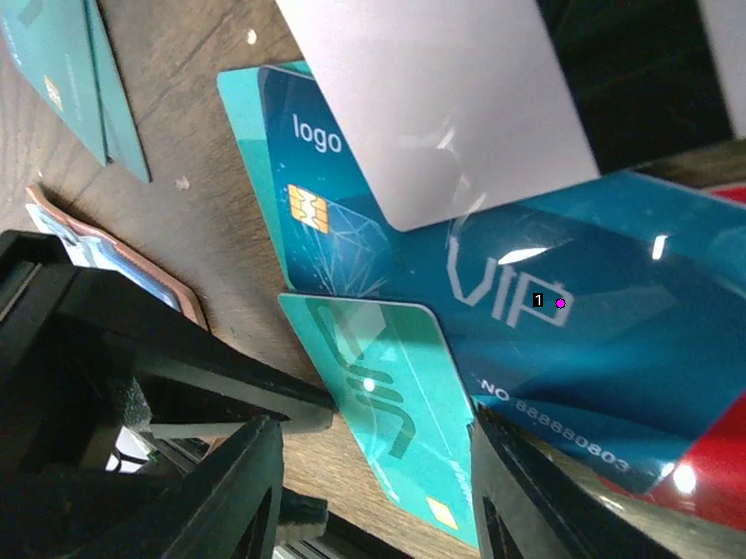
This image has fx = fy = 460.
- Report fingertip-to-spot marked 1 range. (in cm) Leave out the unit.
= 5.0
